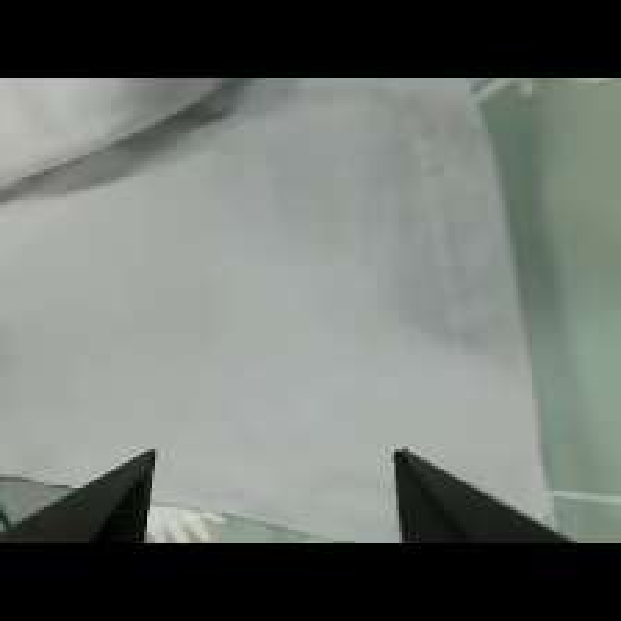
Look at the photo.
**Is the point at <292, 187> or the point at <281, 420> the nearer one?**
the point at <292, 187>

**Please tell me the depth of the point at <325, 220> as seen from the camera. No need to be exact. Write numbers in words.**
twenty-one centimetres

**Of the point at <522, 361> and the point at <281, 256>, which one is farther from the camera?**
the point at <281, 256>

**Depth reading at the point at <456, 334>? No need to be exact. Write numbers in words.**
twenty centimetres

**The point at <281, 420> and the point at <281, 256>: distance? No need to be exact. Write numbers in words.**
seven centimetres

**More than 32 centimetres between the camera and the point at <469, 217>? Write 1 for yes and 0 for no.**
0

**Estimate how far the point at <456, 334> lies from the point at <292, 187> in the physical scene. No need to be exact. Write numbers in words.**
seven centimetres

